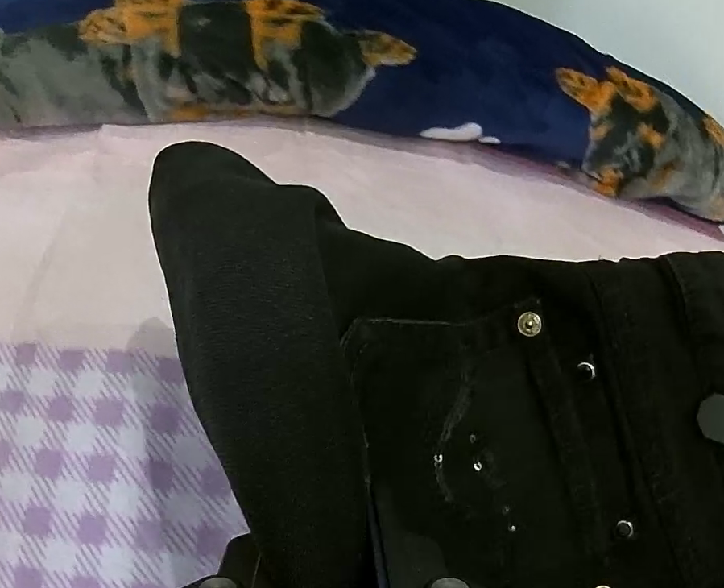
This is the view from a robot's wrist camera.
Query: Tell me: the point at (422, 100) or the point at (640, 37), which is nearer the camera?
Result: point at (422, 100)
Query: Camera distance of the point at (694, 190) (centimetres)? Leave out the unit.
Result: 46.5
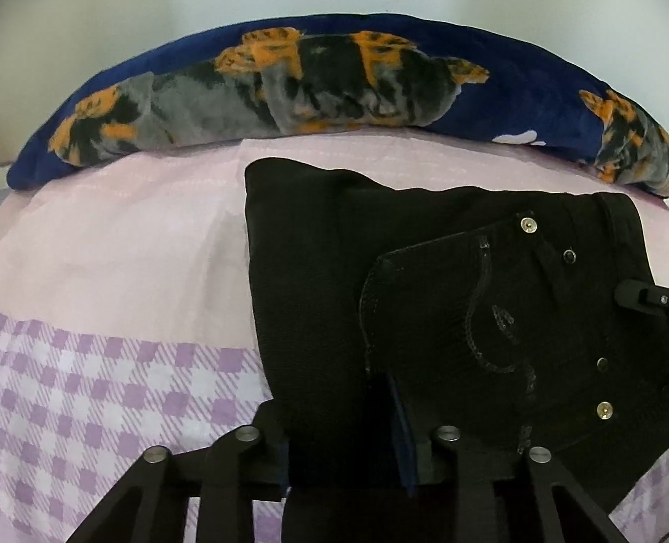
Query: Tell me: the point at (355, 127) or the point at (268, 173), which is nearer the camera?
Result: point at (268, 173)
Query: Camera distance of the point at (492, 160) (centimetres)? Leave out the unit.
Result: 26.9
